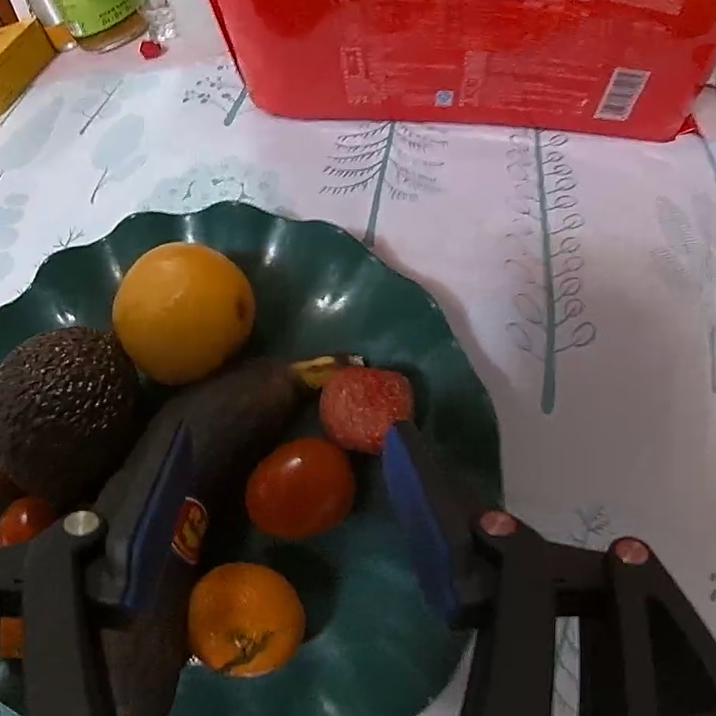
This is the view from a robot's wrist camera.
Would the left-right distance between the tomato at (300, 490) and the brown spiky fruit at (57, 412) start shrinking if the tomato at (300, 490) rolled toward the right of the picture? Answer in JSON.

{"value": "no"}

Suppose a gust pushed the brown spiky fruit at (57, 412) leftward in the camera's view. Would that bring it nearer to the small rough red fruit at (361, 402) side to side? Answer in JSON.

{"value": "no"}

